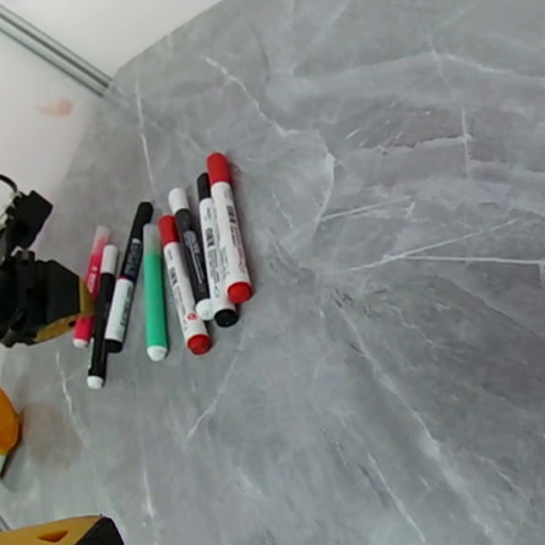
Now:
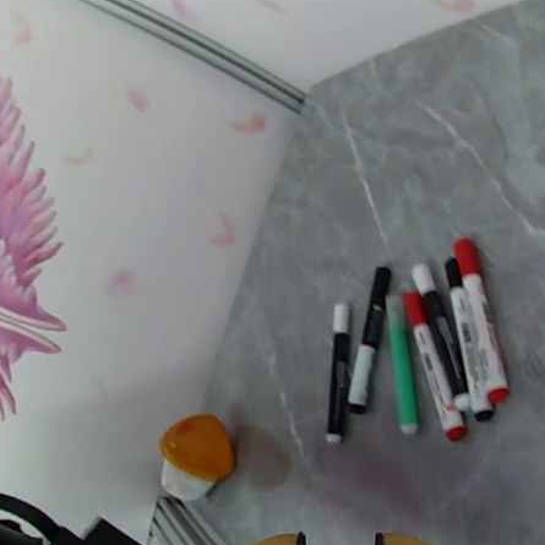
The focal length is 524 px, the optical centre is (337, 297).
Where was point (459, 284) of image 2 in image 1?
[208, 194]
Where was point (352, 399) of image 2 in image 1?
[108, 335]
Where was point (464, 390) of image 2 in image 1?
[206, 295]
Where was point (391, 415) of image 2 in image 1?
[142, 345]
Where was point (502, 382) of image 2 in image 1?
[243, 277]
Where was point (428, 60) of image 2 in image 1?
[216, 21]
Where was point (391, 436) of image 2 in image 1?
[143, 368]
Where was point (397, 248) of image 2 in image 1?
[161, 184]
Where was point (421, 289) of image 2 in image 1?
[174, 210]
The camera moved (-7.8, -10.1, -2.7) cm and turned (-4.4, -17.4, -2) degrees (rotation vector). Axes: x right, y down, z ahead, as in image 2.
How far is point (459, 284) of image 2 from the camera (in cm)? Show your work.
In image 1: (208, 194)
Lens distortion: small
With the camera's turn undone = (208, 194) rotated by (4.4, 17.4, 2) degrees = (373, 153)
Parallax in y = 153 - 284 = -131 px
Pixels from centre = 153 - 297 = -144 px
Depth = (focal length * move down - pixels from centre * move ahead) / parallax = (524 * (-10.1) - (-144) * (-2.7)) / (-131) = (-5292.4 - 388.8) / (-131) = -5681.2 / (-131) = 43.4 cm
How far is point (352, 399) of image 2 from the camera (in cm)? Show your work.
In image 1: (108, 335)
Lens distortion: too large to triangulate
Depth: about 47.8 cm
